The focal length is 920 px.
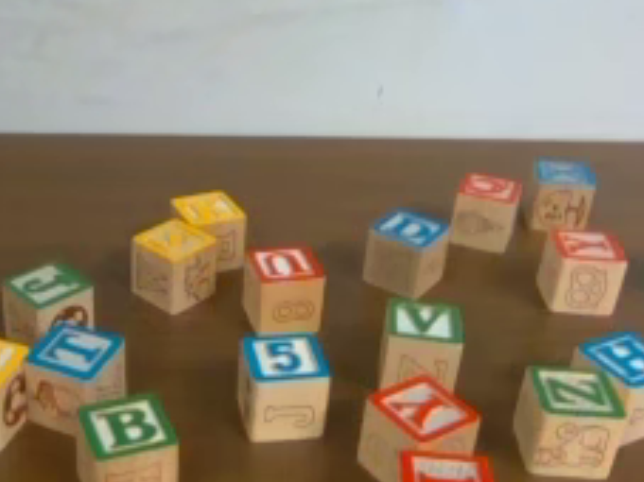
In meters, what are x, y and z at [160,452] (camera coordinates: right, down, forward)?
(-0.056, 0.073, 0.313)

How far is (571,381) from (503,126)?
31.6 cm

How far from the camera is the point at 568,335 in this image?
1.502 ft

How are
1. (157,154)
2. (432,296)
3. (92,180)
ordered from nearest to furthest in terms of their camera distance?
(432,296) < (92,180) < (157,154)

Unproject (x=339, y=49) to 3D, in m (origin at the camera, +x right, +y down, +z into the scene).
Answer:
(0.009, -0.126, 0.616)

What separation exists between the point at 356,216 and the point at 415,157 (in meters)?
0.10

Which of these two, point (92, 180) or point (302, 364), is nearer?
point (302, 364)

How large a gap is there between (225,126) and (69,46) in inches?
4.64

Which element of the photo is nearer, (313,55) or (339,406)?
(339,406)

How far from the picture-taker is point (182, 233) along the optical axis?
1.457 feet

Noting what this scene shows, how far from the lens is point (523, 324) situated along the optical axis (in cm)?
46.1

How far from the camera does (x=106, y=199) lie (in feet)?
1.76

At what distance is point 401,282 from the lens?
47.1cm

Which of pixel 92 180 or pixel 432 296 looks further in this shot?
pixel 92 180

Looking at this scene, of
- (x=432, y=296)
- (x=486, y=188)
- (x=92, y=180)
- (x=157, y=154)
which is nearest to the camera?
(x=432, y=296)

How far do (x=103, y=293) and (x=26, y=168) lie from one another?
0.515ft

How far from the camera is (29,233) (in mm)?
493

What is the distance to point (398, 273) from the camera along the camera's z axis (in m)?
0.47

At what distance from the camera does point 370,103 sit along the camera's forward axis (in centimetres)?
63.8

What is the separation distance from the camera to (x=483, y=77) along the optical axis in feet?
2.10

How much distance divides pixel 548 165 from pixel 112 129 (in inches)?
11.07

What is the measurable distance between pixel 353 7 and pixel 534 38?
0.399ft

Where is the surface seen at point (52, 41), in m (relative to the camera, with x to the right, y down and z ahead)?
(-0.176, -0.131, 0.584)
